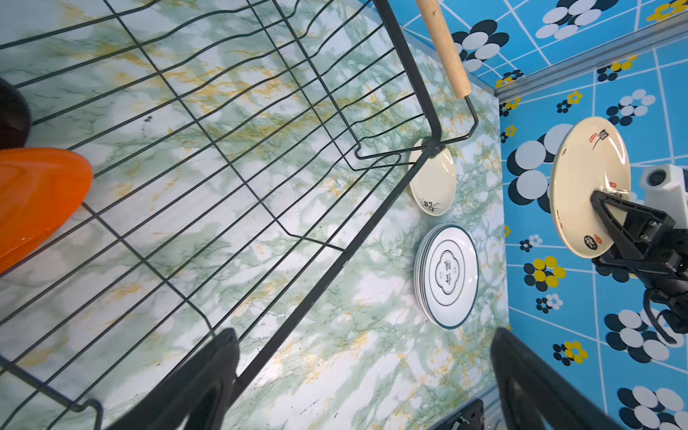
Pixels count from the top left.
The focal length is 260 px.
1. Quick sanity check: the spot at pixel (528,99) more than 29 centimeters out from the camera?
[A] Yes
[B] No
A
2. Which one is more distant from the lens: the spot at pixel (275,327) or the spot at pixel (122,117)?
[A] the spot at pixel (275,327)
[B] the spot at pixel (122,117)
A
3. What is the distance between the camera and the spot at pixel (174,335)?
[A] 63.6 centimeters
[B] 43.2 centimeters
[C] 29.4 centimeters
C
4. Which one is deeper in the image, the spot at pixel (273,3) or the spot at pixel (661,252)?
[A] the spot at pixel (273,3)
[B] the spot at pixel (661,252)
A
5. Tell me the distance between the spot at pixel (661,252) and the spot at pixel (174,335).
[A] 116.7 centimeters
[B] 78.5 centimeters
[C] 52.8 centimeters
C
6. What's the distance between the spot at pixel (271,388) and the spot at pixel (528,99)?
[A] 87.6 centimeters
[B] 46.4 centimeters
A
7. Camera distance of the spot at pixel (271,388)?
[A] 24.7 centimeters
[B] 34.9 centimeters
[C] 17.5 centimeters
B
